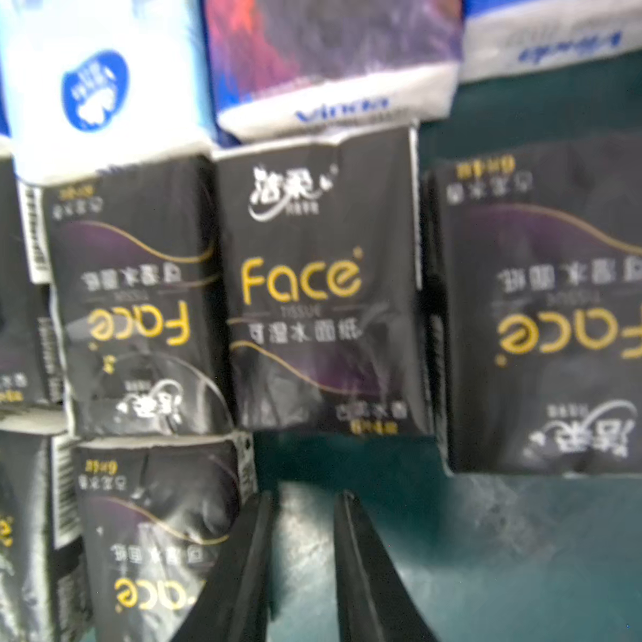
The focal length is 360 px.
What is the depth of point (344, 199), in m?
0.077
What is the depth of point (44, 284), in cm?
9.4
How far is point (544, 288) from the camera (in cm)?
7.0
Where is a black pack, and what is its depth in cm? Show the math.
Location: (316, 197)
Edge pixels: (226, 289), (420, 279)
Apparent size = √((420 - 226)² + (289 - 279)²) = 194 px
Real size ≈ 4.3 cm
Distance = focal length · real size / apparent size = 360 · 4.3 / 194 = 8.0 cm
